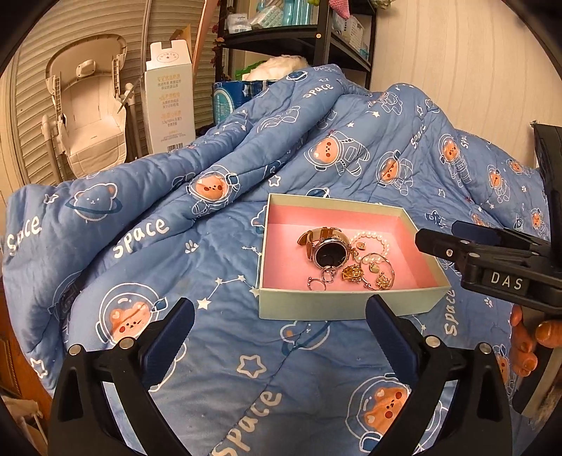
### Which has the lower depth value, the gold charm at (352,273) or the point at (247,361)?
The point at (247,361)

### Does the round watch at (328,254) appear deeper in the image than the shallow box at (351,305)? (Y/N)
Y

### Need depth of the white carton at (170,102) from the camera.
0.381m

### Depth reading at the point at (417,237)?
0.147m

### How much distance lies between the round watch at (328,254) and the quilt at (176,246), point to point?
0.175m

### Any idea how far the point at (423,217) is from the gold charm at (352,273)?
0.245m

### Please tell me the depth of the point at (121,152) as seen from the camera.
0.793m

